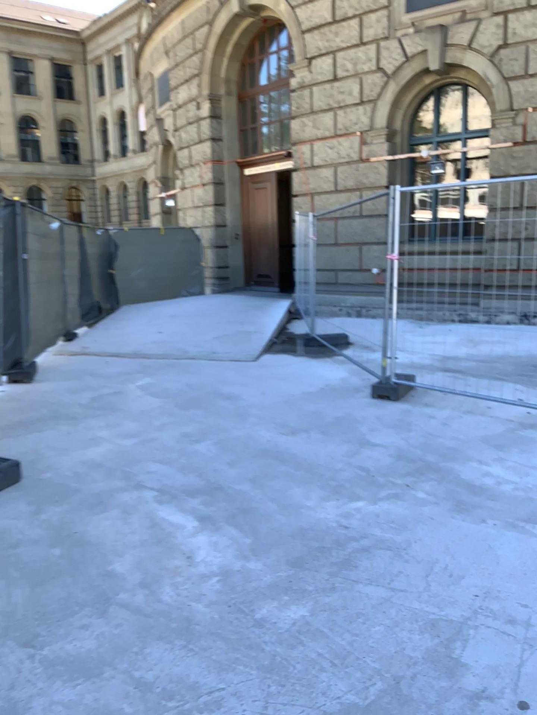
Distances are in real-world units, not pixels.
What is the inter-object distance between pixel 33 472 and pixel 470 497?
270cm

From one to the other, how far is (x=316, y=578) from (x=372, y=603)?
0.28m

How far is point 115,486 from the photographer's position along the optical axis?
3625 mm

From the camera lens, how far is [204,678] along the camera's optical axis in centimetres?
199

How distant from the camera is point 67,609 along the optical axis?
2381mm

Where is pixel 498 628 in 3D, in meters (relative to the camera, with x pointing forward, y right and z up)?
(2.24, 0.85, -1.02)

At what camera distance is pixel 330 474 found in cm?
380

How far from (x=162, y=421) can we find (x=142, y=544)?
82.1 inches

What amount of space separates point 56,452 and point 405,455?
245 cm

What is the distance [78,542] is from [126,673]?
1.03 metres

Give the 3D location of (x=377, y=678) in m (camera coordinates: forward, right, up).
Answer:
(1.98, 0.36, -1.07)

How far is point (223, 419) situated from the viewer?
4996 mm

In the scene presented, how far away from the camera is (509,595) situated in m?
2.44

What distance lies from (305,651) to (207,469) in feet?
6.17

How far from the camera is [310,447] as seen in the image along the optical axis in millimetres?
4328

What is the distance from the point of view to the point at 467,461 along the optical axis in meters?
4.01

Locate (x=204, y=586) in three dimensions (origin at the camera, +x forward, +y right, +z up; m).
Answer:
(2.53, -0.28, -0.98)

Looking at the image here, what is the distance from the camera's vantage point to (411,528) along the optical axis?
120 inches
